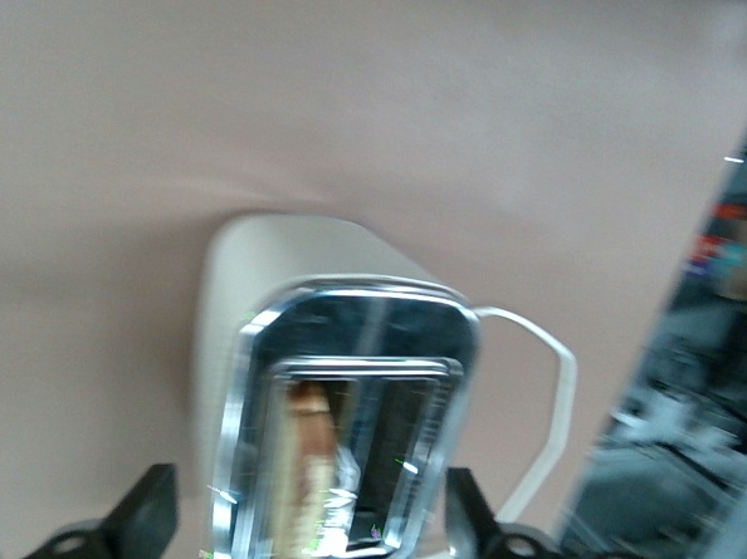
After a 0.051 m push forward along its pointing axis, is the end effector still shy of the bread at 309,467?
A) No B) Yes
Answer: B) Yes
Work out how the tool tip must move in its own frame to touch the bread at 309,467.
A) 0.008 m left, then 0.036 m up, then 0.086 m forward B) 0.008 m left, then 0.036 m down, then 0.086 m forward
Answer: B) 0.008 m left, then 0.036 m down, then 0.086 m forward
